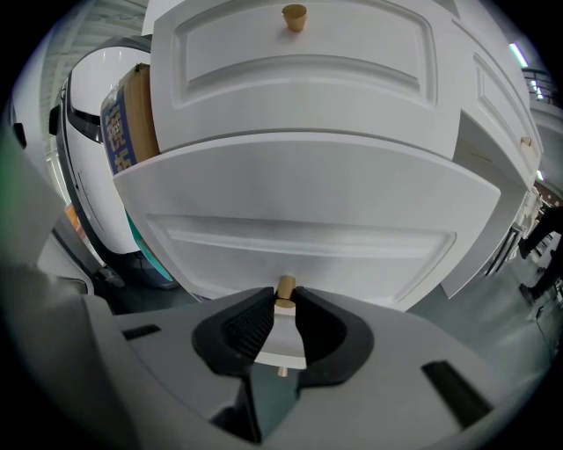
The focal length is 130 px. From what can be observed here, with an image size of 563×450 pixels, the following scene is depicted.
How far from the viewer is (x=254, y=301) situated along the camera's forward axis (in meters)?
0.082

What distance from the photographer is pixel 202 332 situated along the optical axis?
0.151 ft

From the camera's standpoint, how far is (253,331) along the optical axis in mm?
76

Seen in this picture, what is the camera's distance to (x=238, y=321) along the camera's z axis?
0.213 ft

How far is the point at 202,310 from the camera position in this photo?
61 mm

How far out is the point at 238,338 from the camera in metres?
0.063

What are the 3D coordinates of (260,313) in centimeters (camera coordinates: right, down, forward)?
(-1.7, 6.5, 8.5)

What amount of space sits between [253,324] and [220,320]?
0.031 metres

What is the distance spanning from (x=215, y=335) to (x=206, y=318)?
10mm

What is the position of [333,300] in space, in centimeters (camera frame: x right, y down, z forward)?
(3.5, 5.3, 8.2)

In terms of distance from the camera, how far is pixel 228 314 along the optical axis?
0.063 m

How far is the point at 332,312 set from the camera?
68 millimetres

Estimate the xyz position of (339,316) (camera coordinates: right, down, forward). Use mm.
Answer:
(31, 52, 62)

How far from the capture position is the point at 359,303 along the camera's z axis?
0.240ft
